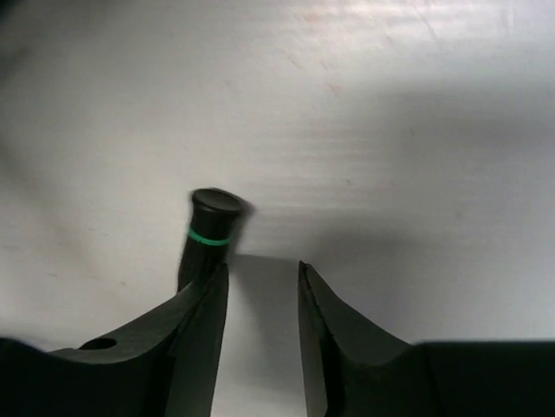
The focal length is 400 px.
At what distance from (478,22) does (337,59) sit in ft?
0.131

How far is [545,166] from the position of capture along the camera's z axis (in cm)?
11.8

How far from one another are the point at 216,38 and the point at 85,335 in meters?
0.153

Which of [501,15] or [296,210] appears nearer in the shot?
[501,15]

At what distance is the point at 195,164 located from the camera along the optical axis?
149 millimetres

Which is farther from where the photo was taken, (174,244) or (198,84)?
(174,244)

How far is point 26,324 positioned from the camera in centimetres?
20.2

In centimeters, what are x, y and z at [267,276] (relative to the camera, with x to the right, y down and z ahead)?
(-0.4, 2.7, 15.6)

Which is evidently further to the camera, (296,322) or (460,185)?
(296,322)

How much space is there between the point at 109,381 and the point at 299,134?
0.343ft

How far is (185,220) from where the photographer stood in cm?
15.7

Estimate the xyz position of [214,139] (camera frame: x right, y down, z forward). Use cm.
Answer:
(-2.2, -2.5, 14.4)

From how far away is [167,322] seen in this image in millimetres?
88

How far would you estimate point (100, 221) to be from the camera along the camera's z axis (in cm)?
16.9

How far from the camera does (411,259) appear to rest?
13.8cm

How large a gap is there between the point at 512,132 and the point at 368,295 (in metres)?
0.071

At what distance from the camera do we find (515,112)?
116 millimetres

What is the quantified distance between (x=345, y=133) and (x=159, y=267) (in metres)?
0.095

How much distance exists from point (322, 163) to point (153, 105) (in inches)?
2.55

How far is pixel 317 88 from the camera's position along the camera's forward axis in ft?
0.424

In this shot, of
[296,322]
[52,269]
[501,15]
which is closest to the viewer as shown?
[501,15]

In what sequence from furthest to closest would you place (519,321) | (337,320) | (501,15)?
1. (519,321)
2. (501,15)
3. (337,320)

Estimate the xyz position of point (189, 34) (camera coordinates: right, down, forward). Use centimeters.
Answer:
(-2.9, -5.8, 13.5)
